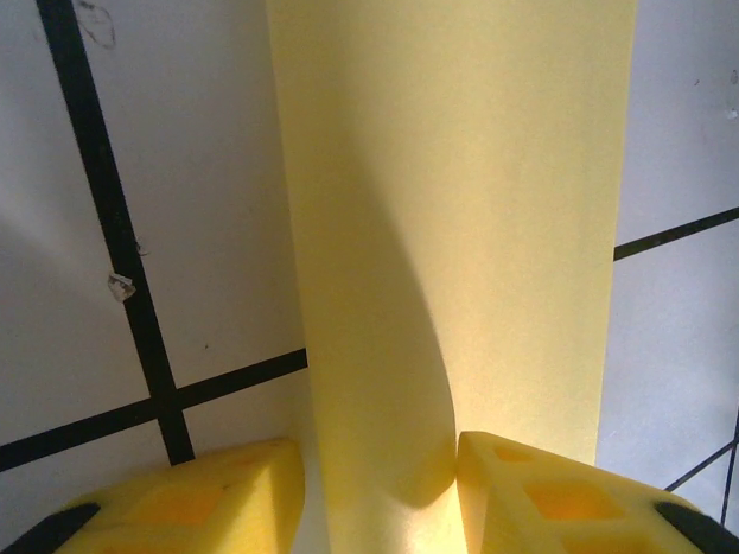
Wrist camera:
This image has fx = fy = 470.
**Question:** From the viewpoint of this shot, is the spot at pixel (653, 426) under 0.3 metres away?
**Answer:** Yes.

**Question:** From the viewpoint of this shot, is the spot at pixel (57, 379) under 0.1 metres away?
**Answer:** Yes.

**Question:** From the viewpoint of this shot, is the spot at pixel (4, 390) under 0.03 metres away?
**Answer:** No.

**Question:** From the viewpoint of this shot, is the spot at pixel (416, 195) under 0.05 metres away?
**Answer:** No.

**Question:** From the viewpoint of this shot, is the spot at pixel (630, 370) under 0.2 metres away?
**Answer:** Yes.

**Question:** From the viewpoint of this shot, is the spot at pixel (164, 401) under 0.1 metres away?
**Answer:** Yes.

